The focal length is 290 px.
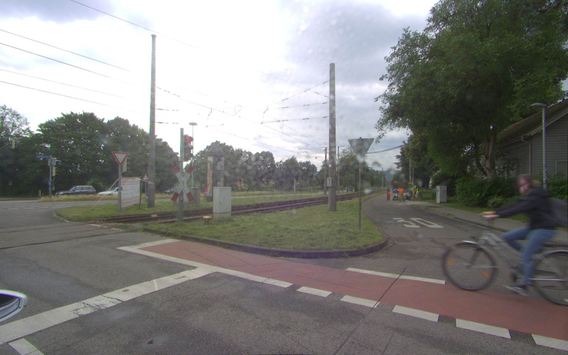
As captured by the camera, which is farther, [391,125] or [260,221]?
[391,125]

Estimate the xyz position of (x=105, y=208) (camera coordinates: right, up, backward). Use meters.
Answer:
(-10.49, -1.46, -17.07)

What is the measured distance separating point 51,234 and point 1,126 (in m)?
55.8

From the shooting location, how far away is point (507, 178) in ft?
71.1

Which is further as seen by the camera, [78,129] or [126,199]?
[78,129]

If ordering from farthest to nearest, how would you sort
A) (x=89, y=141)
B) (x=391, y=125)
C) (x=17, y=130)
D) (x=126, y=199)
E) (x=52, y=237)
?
1. (x=17, y=130)
2. (x=89, y=141)
3. (x=391, y=125)
4. (x=126, y=199)
5. (x=52, y=237)

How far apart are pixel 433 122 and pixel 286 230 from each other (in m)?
15.9

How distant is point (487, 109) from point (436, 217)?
310 inches

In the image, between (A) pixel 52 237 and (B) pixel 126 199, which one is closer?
(A) pixel 52 237

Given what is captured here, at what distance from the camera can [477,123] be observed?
19.8m

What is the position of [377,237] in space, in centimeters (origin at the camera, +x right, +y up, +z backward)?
(271, -154, -846)

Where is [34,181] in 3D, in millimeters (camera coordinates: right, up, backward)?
(-45363, 206, -52685)

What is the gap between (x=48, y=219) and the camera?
1283cm

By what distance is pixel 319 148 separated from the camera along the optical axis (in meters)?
31.9

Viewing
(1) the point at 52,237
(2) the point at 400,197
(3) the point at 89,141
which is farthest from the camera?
(3) the point at 89,141

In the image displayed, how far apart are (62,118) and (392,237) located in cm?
5768

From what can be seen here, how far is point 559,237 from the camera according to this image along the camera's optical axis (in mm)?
3731

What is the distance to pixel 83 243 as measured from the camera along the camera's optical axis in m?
7.69

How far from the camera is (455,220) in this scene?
14591 mm

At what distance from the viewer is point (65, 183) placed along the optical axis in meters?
54.4

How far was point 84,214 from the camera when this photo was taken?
47.1ft

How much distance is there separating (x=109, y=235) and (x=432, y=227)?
11.9 meters

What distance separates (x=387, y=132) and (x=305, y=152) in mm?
9464
